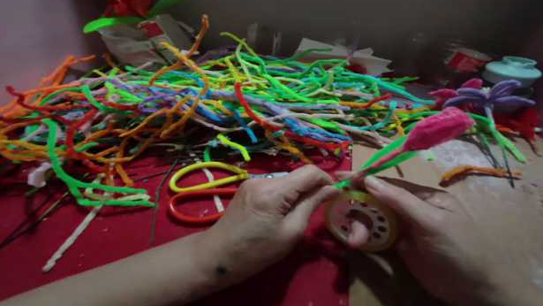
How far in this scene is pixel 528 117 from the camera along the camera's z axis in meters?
0.373

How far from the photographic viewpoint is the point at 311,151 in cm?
37.2

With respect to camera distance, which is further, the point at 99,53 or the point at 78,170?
the point at 99,53

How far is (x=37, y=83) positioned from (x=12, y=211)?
0.889 feet

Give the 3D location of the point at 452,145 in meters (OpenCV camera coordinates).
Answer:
(0.240, -0.013, 0.363)

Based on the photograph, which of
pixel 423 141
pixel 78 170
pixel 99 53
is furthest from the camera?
pixel 99 53

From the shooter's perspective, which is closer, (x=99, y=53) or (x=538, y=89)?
(x=538, y=89)

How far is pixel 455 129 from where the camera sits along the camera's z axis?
7.46 inches

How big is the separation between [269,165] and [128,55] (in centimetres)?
39.2

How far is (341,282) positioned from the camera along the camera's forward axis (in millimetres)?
260

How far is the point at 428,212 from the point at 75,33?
1.965ft

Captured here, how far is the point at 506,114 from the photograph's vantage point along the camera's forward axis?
1.242 ft

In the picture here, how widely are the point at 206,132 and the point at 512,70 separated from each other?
1.456ft

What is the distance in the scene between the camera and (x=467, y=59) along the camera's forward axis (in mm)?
378

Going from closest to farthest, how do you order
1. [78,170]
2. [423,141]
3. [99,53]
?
1. [423,141]
2. [78,170]
3. [99,53]

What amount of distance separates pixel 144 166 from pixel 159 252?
0.170 m

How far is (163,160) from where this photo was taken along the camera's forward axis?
1.197 ft

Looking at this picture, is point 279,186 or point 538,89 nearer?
point 279,186

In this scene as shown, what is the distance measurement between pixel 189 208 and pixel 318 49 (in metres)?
0.364

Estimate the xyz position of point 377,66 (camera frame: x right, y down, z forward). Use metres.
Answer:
(0.199, -0.209, 0.478)

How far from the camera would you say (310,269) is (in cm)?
27.2

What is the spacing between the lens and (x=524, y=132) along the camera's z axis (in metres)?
0.369

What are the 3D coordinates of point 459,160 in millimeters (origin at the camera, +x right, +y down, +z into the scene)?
(232, 12, 343)
